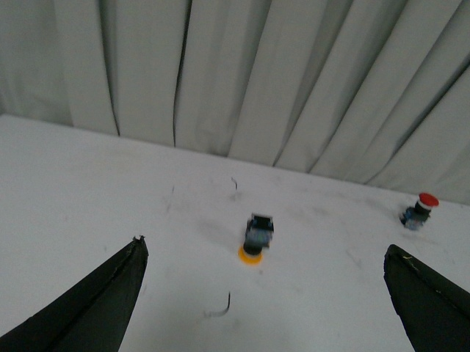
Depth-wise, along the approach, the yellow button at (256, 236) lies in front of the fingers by 0.24 metres.
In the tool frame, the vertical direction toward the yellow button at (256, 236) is down.
